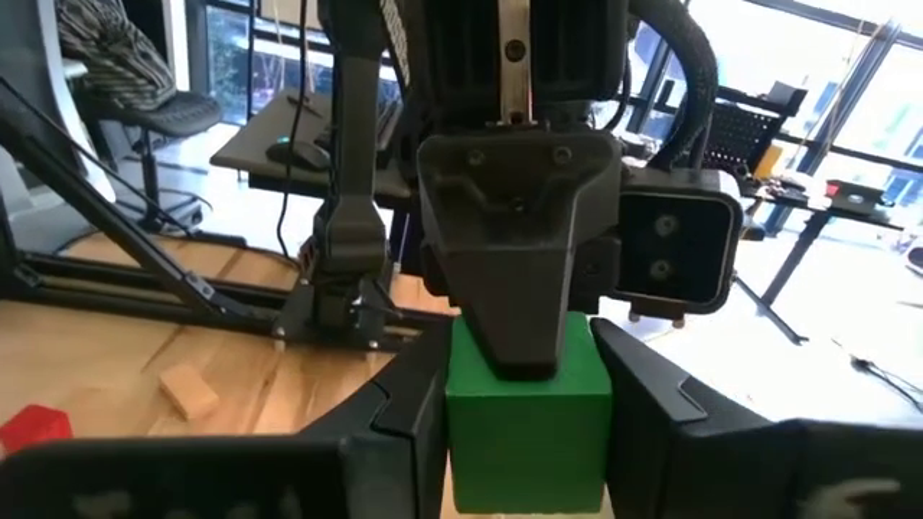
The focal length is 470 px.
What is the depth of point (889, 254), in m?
4.016
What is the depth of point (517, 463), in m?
0.088
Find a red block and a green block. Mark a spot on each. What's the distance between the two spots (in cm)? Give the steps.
Red block: at (39, 424), depth ≈ 37.5 cm
Green block: at (527, 426), depth ≈ 8.5 cm
Difference in the image plane ≈ 37.3 cm
Depth difference = 37.5 - 8.5 = 29.0 cm
Straight-line distance = sqrt(difference in the image plane^2 + depth difference^2) = sqrt(37.3^2 + 29.0^2) = 47.2 cm
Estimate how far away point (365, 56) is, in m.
0.450
